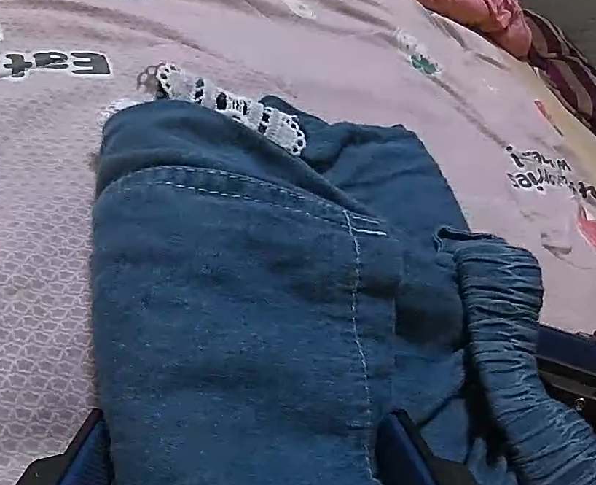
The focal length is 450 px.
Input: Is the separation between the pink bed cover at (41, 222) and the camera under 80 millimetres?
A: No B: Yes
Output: A
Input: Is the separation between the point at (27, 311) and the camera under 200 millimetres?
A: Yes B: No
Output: A
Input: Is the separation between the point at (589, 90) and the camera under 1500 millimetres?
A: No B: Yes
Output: B
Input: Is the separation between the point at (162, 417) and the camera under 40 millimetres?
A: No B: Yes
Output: A
